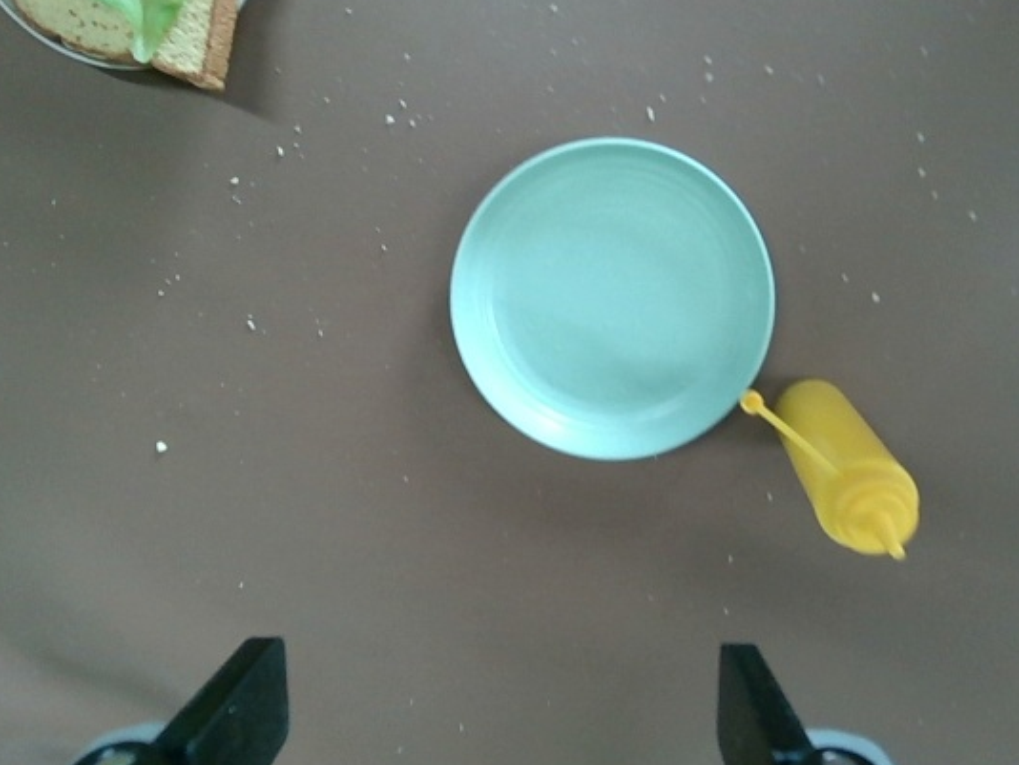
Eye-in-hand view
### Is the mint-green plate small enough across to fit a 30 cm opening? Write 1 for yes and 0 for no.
1

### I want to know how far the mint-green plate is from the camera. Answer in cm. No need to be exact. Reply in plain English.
Looks like 47 cm.

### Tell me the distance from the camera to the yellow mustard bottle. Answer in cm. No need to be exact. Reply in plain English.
The camera is 35 cm from the yellow mustard bottle.

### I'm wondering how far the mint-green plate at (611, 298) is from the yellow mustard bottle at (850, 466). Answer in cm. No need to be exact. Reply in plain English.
Looks like 19 cm.

